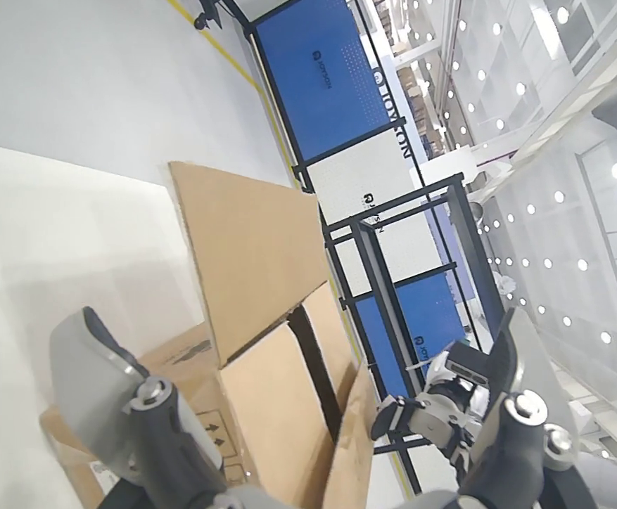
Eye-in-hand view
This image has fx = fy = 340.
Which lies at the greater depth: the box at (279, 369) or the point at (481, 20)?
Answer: The point at (481, 20).
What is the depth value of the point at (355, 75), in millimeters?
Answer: 3156mm.
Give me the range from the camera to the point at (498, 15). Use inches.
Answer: 174.2in.
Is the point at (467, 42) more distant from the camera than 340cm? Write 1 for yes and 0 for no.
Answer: 1
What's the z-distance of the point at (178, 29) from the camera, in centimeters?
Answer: 216.8cm.
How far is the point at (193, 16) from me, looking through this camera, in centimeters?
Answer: 243.8cm.
